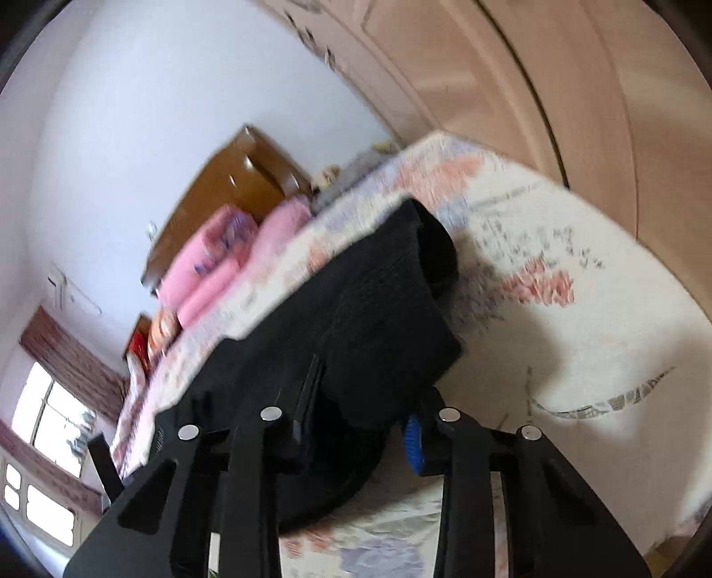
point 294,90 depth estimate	1.29m.
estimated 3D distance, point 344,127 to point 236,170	0.72m.
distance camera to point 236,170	1.49m.
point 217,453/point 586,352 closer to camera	Point 217,453.
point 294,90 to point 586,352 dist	1.79m.
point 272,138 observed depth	1.48m.
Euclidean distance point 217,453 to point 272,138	1.82m.
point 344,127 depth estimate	1.47m.
